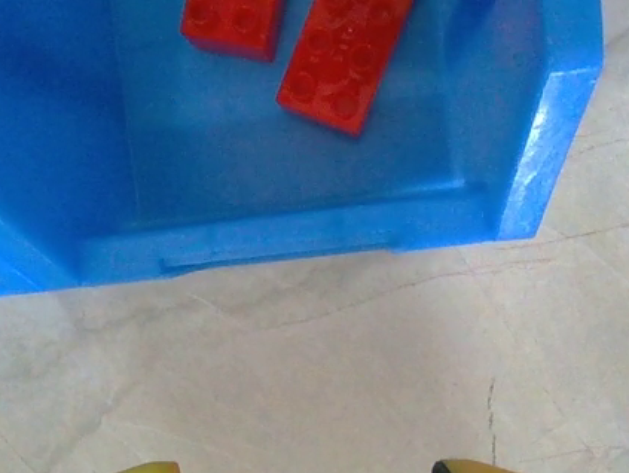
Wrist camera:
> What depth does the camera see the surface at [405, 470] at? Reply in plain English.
It's about 23.3 cm away.
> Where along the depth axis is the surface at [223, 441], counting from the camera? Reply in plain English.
It's about 23.9 cm away.
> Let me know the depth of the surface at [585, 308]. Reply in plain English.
That's 22.4 cm.
